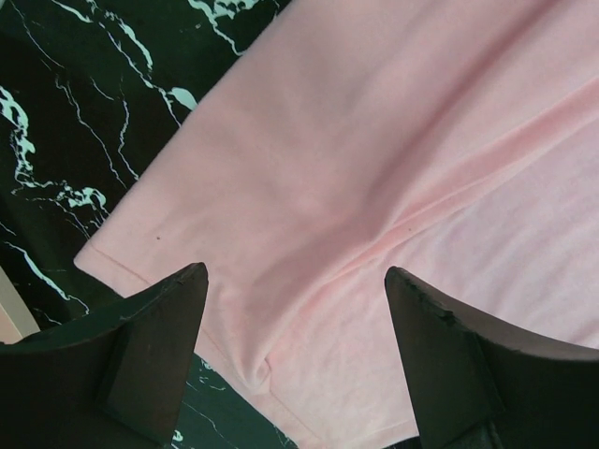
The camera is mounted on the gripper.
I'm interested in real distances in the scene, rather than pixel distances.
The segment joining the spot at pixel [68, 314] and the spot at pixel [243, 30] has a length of 26.7 centimeters.
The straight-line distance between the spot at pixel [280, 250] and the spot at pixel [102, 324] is 15.4 centimeters.
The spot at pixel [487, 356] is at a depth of 7.1 centimeters.
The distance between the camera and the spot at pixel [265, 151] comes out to 20.9 centimeters.
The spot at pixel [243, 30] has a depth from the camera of 18.6 centimeters.
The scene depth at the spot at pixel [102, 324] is 8.3 centimeters.
